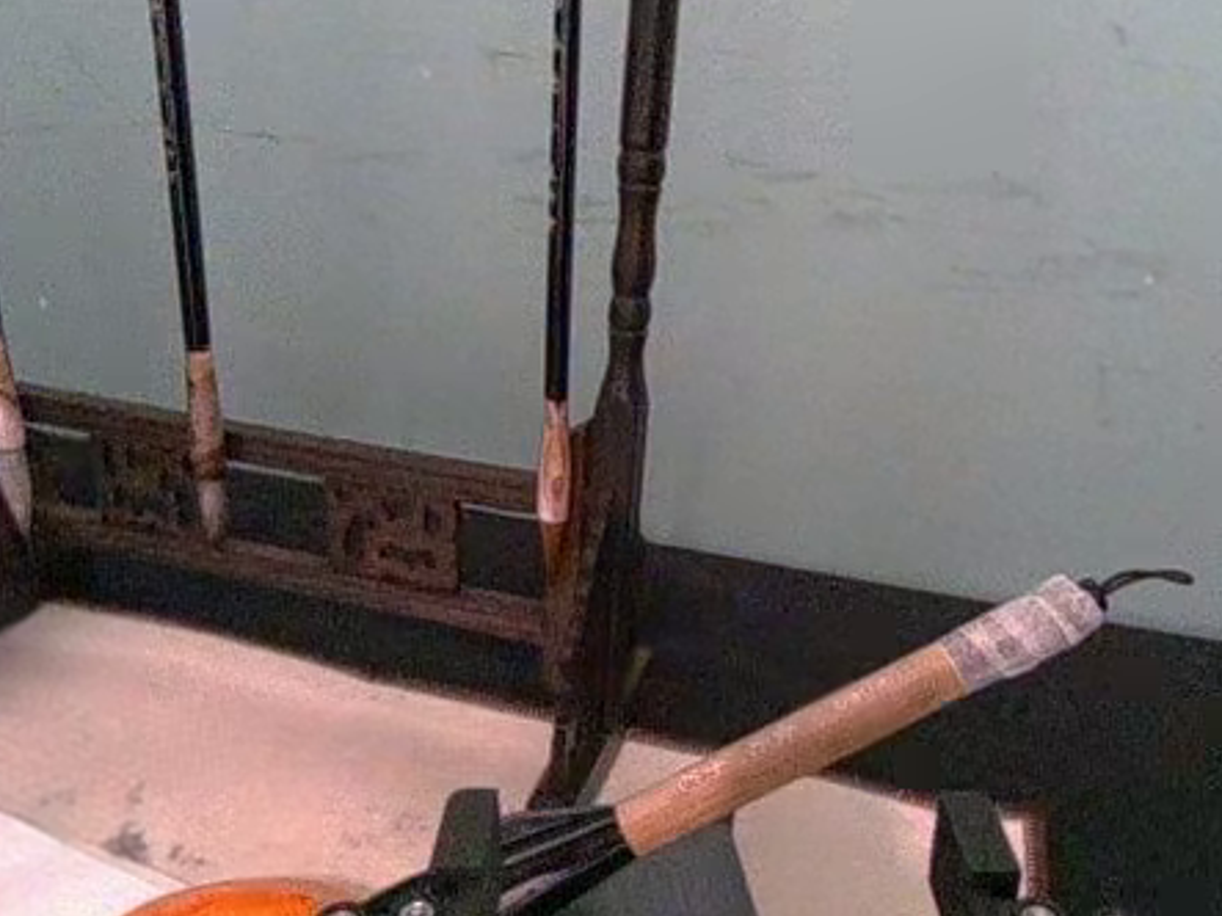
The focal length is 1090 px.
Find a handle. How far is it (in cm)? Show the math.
Position in the image: (1041, 624)
Opposite edges: (626, 837), (1093, 598)
Span in the image = sqrt((1093 - 626)**2 + (837 - 598)**2) = 525 px
Physical span ~ 11.5 cm
Distance from the camera = focal length * physical span / span in the image = 1090 * 11.5 / 525 = 23.9 cm
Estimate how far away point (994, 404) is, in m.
0.473
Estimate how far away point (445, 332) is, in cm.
53.2
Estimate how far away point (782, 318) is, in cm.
48.3
